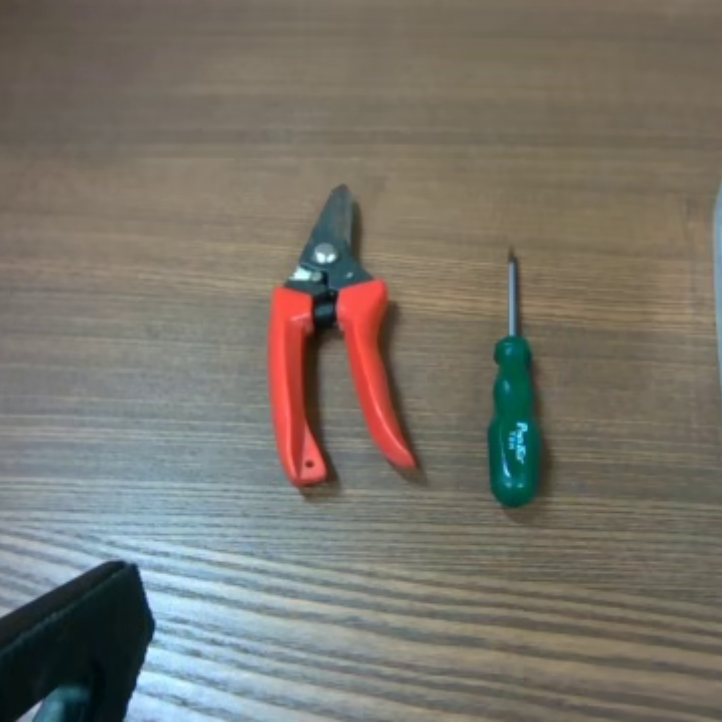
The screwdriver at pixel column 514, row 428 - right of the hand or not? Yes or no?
yes

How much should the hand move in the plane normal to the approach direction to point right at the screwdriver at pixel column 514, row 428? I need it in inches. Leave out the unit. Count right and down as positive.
0.8, 2.0

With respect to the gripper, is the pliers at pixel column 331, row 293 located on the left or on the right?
left

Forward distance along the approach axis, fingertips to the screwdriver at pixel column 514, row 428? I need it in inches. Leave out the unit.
5.1

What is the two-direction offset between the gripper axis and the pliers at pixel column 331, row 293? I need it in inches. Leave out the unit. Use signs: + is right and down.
-2.2, 1.0

